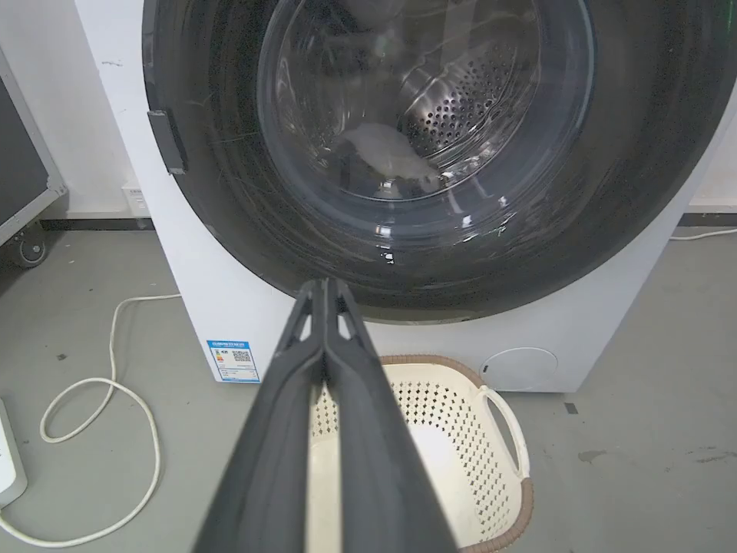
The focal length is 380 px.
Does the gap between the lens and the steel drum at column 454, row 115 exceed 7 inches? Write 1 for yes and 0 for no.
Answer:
1
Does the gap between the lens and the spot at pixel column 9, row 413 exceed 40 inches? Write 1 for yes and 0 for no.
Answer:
0
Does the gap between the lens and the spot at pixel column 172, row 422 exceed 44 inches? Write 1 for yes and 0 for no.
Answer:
0
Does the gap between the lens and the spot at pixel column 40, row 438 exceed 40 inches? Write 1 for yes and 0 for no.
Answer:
0
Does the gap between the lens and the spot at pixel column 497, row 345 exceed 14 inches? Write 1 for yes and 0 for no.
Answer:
1
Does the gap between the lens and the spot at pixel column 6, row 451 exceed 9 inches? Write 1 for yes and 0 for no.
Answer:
1
